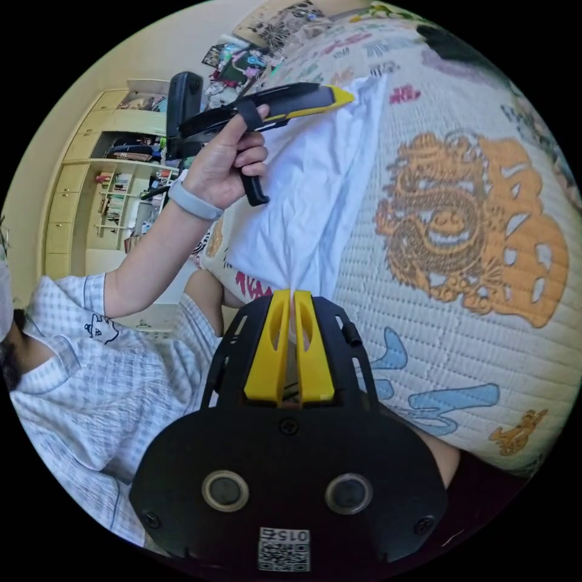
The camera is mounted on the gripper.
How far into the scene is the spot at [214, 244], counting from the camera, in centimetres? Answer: 48.4 cm.
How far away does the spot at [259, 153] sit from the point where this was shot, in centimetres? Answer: 13.9 cm.
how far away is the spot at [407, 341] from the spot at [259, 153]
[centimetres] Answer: 21.4 cm.
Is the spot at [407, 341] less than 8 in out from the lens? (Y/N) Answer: Y.
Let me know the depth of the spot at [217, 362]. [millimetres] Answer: 70 mm.
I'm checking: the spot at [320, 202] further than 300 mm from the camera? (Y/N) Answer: N.
